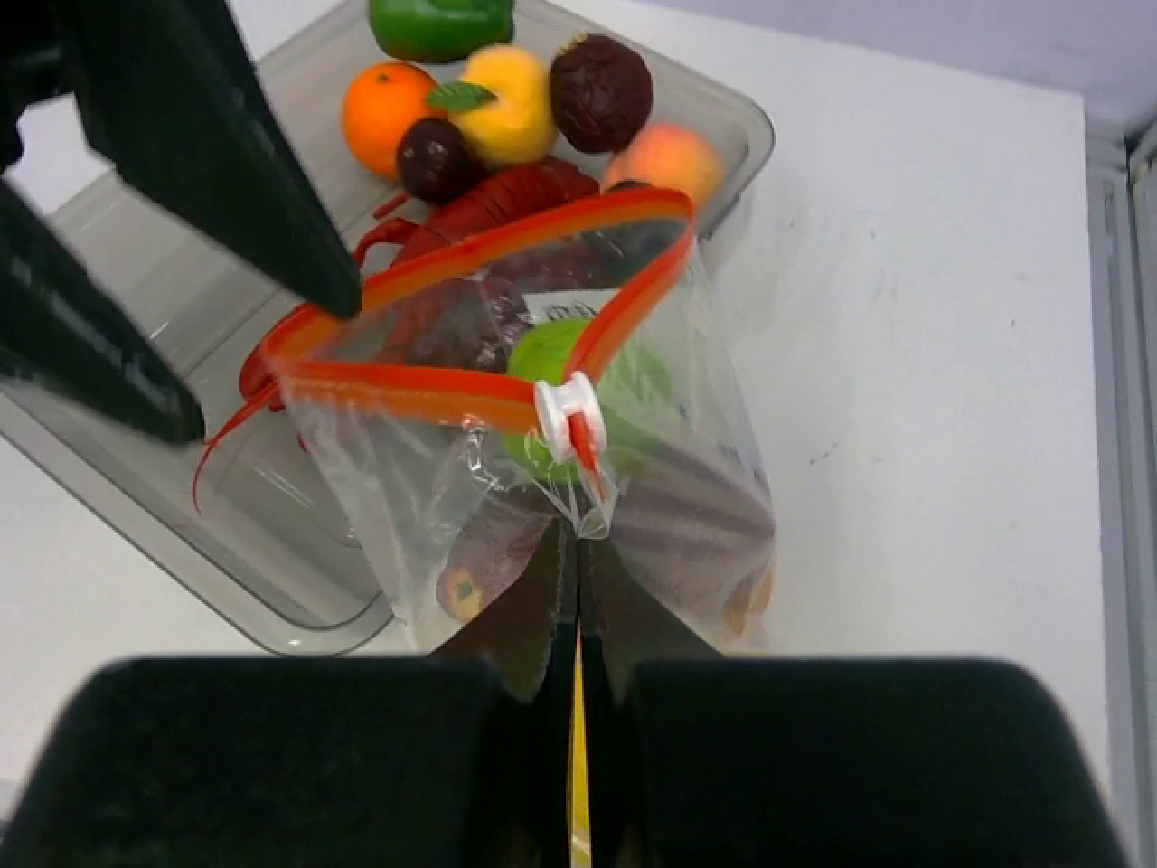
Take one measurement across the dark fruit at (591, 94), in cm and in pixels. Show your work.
Actual span ≈ 6.5 cm
Endpoints: (550, 94), (653, 94)
Span in pixels = 653 - 550 = 103 px
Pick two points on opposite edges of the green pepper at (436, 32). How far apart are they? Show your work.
Actual span ≈ 9.2 cm
Endpoints: (373, 32), (514, 32)
Span in pixels = 514 - 373 = 141 px
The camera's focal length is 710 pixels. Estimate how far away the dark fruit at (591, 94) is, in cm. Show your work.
Depth = focal length * actual span / span in pixels = 710 * 6.5 / 103 = 44.8 cm
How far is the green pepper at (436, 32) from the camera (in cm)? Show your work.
Depth = focal length * actual span / span in pixels = 710 * 9.2 / 141 = 46.3 cm
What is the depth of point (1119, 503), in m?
0.448
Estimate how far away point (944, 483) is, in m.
0.437
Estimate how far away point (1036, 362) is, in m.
0.476
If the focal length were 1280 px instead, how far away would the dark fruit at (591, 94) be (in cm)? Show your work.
Depth = focal length * actual span / span in pixels = 1280 * 6.5 / 103 = 80.8 cm
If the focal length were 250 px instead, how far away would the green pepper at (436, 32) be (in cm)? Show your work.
Depth = focal length * actual span / span in pixels = 250 * 9.2 / 141 = 16.3 cm
